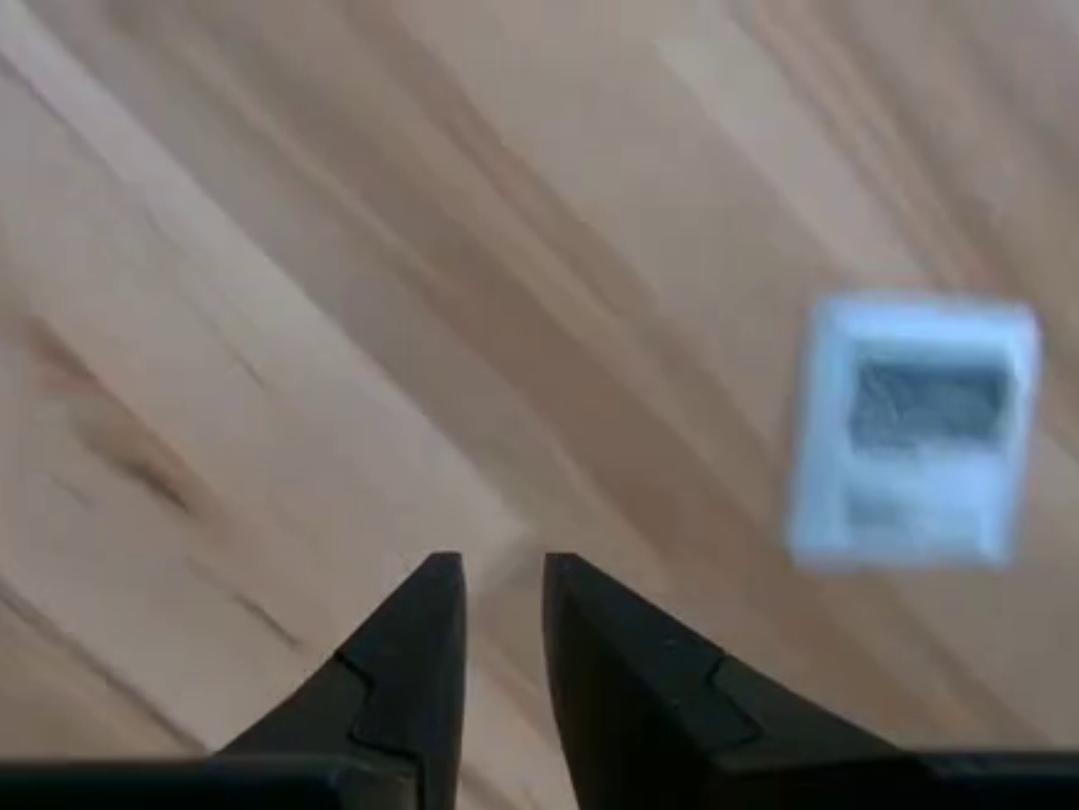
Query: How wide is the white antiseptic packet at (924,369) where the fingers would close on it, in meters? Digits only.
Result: 0.053
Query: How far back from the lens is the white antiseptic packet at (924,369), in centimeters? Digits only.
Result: 17.9
